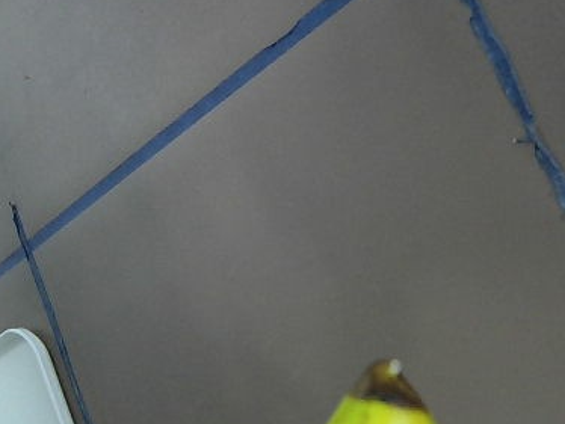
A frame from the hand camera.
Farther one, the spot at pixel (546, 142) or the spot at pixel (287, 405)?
The spot at pixel (287, 405).
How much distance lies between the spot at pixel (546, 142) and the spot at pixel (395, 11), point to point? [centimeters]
Approximately 9.8 cm.
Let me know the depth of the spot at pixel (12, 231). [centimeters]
Approximately 57.5 cm.
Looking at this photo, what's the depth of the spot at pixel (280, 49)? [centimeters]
Approximately 38.5 cm.
